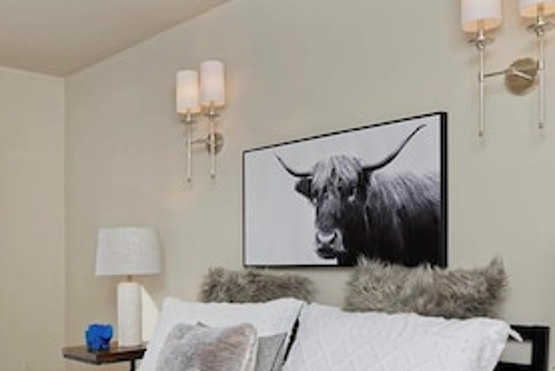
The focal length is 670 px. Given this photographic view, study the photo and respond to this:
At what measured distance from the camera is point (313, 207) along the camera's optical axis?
3096 mm

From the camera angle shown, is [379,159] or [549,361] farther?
[379,159]

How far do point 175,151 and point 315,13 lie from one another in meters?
1.20

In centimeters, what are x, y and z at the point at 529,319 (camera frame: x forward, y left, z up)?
(238, -89, -48)

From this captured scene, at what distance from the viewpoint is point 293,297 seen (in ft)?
9.86

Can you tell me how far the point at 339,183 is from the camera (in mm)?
2996

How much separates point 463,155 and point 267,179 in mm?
1040

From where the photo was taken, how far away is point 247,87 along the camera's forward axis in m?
3.54

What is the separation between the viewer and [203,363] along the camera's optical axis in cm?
232

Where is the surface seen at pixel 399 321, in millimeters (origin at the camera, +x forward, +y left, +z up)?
(2233, -407, -459)

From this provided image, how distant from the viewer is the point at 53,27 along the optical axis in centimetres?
398

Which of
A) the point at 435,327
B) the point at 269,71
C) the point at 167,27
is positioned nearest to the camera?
the point at 435,327

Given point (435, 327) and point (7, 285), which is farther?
point (7, 285)

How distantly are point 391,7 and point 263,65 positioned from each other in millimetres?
774

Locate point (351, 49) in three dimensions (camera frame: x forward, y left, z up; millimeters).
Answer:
(3059, -318, 585)

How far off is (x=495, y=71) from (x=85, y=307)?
326 cm

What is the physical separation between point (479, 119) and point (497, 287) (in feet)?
2.08

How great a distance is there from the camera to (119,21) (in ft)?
12.8

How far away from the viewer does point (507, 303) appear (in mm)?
2450

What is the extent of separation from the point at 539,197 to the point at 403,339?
73 cm

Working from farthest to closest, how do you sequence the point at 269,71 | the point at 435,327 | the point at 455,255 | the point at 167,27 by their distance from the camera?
the point at 167,27 → the point at 269,71 → the point at 455,255 → the point at 435,327

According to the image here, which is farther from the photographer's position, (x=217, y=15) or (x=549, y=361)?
(x=217, y=15)

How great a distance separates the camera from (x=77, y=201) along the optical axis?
4.81m
